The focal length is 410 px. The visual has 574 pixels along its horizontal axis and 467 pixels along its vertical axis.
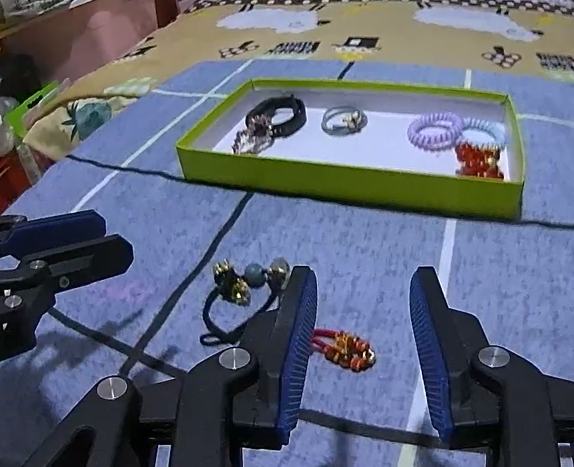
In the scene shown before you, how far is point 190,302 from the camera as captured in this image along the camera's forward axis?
9.94 inches

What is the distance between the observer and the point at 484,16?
901 millimetres

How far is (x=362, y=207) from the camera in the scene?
29.6 cm

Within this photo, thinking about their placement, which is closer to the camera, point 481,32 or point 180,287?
point 180,287

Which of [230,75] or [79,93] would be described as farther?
[79,93]

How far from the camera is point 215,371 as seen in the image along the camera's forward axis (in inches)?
3.16

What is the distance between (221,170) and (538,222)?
247mm

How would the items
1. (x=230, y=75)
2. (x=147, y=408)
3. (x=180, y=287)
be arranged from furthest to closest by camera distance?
(x=230, y=75) → (x=180, y=287) → (x=147, y=408)

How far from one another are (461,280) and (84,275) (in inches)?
8.02

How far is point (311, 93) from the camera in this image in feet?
1.363

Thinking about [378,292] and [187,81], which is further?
[187,81]

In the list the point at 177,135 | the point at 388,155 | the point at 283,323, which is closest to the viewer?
the point at 283,323

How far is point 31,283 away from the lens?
5.33 inches

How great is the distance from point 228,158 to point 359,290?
0.150 meters

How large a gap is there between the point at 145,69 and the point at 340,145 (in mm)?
628

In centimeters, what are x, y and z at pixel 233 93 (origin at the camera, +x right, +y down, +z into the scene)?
(-5.8, -14.3, 41.0)

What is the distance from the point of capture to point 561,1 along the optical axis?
38.40 inches

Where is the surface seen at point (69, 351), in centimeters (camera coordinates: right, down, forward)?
(-14.2, 7.9, 23.1)

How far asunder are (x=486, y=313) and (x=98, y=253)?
0.665ft

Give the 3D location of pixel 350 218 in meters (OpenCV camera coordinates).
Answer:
(0.044, -0.010, 0.288)

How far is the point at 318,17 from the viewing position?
97.6 cm

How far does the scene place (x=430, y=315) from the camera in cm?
9.4
